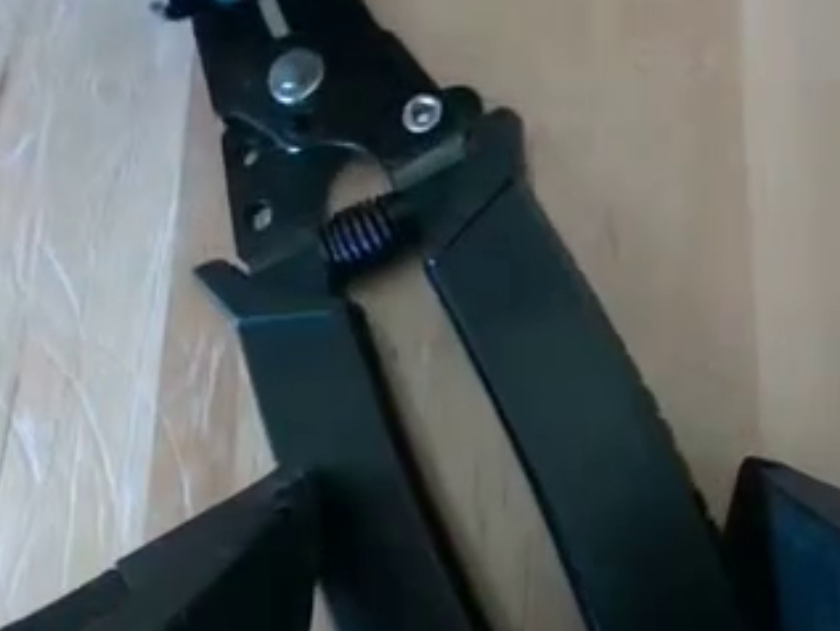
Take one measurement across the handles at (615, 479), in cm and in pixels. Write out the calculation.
True size ≈ 1.6 cm
Endpoints: (542, 510), (679, 453)
Apparent size = √((679 - 542)² + (510 - 453)²) = 148 px
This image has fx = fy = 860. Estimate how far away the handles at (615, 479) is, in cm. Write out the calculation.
Distance from the camera = focal length · true size / apparent size = 860 · 1.6 / 148 = 9.3 cm
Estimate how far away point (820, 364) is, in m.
0.091
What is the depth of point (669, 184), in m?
0.098
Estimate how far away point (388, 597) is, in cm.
9.4
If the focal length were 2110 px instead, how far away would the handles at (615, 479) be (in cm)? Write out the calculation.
Distance from the camera = focal length · true size / apparent size = 2110 · 1.6 / 148 = 22.8 cm
